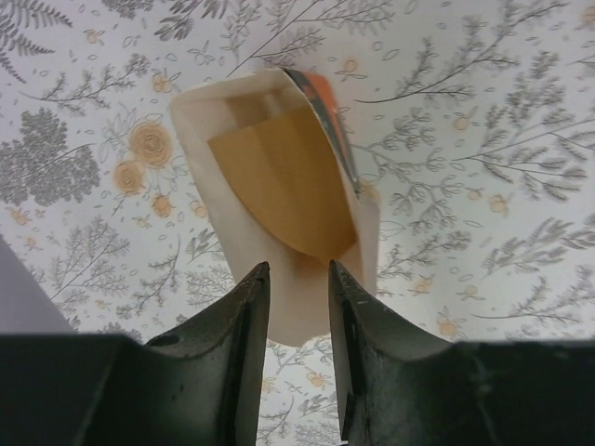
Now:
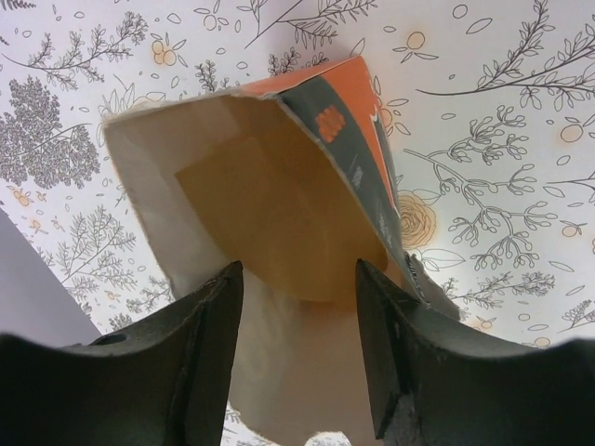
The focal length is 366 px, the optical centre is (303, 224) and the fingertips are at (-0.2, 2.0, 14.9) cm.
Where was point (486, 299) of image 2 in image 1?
[425, 259]
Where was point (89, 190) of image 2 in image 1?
[88, 202]
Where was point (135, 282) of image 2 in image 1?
[126, 287]
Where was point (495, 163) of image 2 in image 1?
[415, 149]
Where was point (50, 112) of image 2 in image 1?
[57, 137]
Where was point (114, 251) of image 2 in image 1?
[108, 258]
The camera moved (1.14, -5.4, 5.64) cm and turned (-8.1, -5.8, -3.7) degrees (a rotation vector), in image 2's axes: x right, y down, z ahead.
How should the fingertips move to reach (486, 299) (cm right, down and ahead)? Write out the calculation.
Same point in image 1: (425, 259)
Lens distortion: small
With the camera's turn undone = (425, 259) rotated by (8.1, 5.8, 3.7) degrees = (466, 217)
Parallax in y = 217 - 299 = -82 px
Pixels from centre = 217 - 224 = -7 px
Depth = (focal length · move down - pixels from centre · move ahead) / parallax = (366 · (-5.4) - (-7) · 5.64) / (-82) = (-1976.4 - (-39.48)) / (-82) = -1936.92 / (-82) = 23.6 cm
Right of the camera ≈ 11.9 cm
Down from the camera ≈ 5.0 cm
Offset = (right, down, depth) - fingertips = (11.9, 5.0, 23.6) - (-0.2, 2.0, 14.9) = (12.1, 3.0, 8.7) cm
Between the fingers? no
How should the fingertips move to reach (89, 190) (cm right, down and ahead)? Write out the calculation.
Same point in image 1: (88, 202)
Lens distortion: small
With the camera's turn undone = (88, 202) rotated by (8.1, 5.8, 3.7) degrees = (135, 139)
Parallax in y = 139 - 190 = -51 px
Pixels from centre = 139 - 224 = -85 px
Depth = (focal length · move down - pixels from centre · move ahead) / parallax = (366 · (-5.4) - (-85) · 5.64) / (-51) = (-1976.4 - (-479.4)) / (-51) = -1497 / (-51) = 29.4 cm
Right of the camera ≈ -17.4 cm
Down from the camera ≈ -2.8 cm
Offset = (right, down, depth) - fingertips = (-17.4, -2.8, 29.4) - (-0.2, 2.0, 14.9) = (-17.2, -4.8, 14.5) cm
Between the fingers? no
